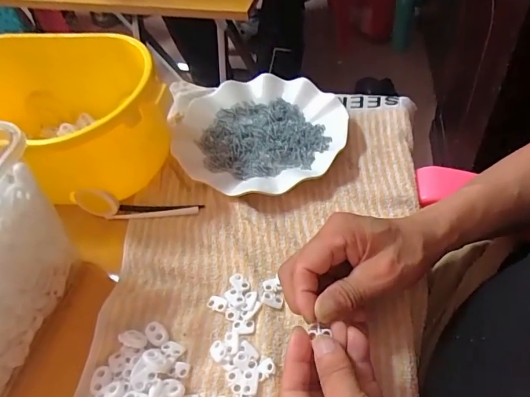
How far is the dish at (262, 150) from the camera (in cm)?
45.5
